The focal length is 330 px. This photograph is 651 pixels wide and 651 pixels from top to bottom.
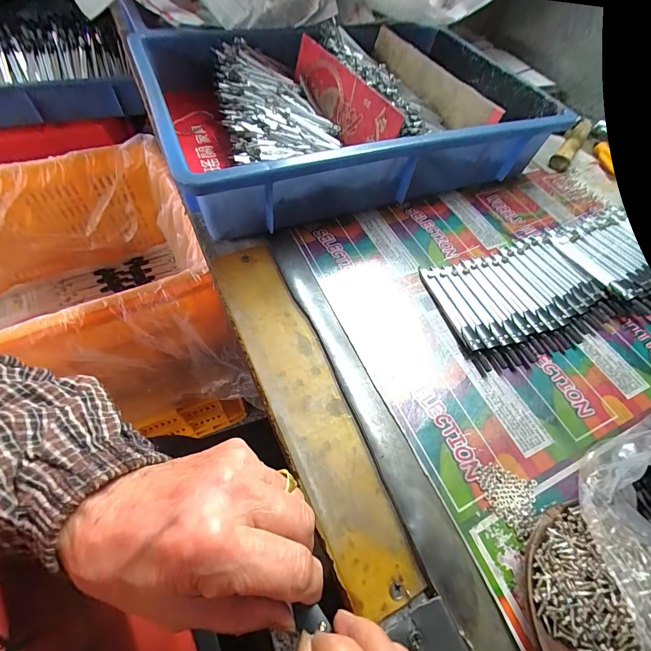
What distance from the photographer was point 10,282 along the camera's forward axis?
0.651m

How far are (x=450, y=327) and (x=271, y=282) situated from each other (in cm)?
16.3

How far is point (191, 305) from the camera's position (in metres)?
0.486

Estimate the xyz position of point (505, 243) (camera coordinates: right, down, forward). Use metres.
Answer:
(0.192, -0.087, 0.352)

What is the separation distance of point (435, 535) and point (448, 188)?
14.02 inches

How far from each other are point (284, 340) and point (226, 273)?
0.287ft

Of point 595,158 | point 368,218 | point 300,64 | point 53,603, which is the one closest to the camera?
point 53,603

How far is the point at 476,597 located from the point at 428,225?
0.315 metres

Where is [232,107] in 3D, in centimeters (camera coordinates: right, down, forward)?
(-10.4, -24.4, 37.0)

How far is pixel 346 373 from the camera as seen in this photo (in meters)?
0.254

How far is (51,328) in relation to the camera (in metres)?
0.388

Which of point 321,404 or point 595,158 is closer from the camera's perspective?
point 321,404

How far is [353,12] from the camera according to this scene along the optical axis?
0.430 metres

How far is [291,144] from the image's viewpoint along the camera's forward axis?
32.9 cm

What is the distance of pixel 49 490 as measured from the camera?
0.505 ft

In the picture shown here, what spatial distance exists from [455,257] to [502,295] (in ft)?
0.198

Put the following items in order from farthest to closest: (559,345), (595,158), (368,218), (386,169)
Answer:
(595,158), (368,218), (386,169), (559,345)

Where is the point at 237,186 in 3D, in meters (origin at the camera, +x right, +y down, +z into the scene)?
(-0.069, -0.108, 0.258)

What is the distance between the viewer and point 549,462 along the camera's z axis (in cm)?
23.6

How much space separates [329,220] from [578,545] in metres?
0.313

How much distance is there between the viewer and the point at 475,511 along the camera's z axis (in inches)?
8.36

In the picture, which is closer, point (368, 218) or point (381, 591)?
point (381, 591)

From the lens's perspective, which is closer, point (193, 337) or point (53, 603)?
point (53, 603)
